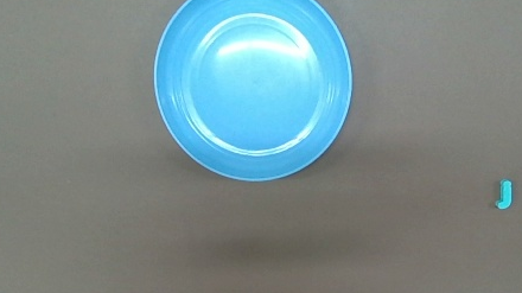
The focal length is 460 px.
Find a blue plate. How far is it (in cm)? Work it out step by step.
Location: (252, 67)
Opposite edges: (154, 78), (351, 78)
Span in the image = 351 − 154 = 197 px
True span ≈ 19.9 cm
Depth = focal length × true span ÷ span in the image = 460 × 19.9 ÷ 197 = 46.5 cm
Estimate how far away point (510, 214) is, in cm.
53.1
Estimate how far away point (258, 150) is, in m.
0.500
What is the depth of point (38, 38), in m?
0.466
